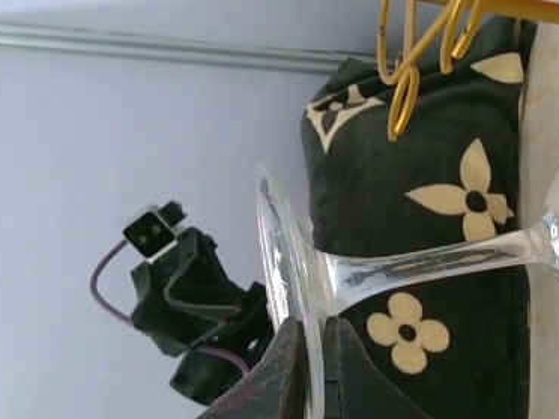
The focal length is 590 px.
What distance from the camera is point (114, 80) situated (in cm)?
100.0

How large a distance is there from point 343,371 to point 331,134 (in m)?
0.777

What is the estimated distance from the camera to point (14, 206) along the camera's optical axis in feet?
3.148

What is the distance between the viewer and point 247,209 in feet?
3.264

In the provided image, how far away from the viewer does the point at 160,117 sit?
1001 mm

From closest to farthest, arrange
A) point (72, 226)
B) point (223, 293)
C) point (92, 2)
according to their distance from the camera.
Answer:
1. point (223, 293)
2. point (92, 2)
3. point (72, 226)

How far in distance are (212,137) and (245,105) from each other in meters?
0.078

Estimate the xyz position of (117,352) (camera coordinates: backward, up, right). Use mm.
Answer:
(-943, -226, -253)

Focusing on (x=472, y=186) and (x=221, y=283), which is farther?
(x=472, y=186)

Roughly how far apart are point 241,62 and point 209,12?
11.5 cm

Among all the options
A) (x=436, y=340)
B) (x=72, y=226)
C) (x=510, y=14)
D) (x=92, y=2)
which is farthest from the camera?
(x=72, y=226)

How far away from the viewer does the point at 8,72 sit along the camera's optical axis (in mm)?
984

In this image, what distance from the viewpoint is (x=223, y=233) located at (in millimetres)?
985

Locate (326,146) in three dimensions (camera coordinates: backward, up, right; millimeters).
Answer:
(-865, 91, 70)

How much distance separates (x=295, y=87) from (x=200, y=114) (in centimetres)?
16.8

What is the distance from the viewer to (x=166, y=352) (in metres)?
0.549

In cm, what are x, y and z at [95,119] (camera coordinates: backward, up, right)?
(-98.9, 14.4, -29.4)

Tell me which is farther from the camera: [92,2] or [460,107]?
[92,2]

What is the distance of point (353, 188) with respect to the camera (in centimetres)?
82.0

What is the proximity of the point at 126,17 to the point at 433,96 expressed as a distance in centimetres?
48.2

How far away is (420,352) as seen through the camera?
754mm

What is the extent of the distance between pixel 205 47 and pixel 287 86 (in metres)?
0.150

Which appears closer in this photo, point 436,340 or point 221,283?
point 221,283
